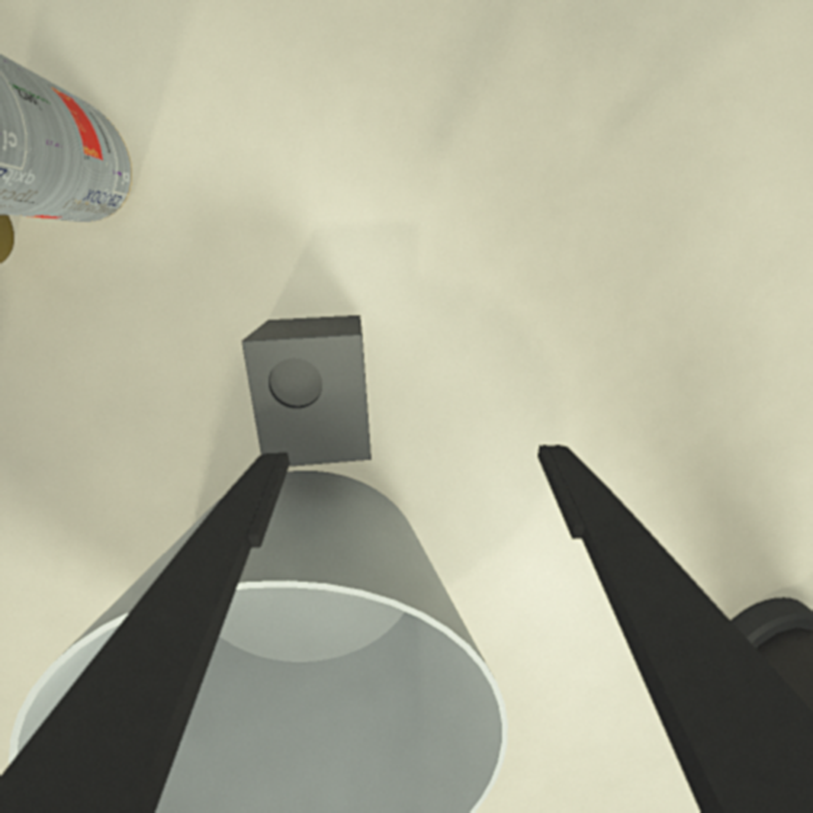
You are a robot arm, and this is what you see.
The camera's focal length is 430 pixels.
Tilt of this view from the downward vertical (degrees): 21 degrees
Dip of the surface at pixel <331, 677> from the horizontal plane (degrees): 80 degrees
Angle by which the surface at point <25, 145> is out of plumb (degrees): 0 degrees
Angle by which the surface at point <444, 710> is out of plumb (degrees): 10 degrees
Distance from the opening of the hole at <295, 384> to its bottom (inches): 0.2 inches
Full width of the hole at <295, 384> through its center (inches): 0.9 inches
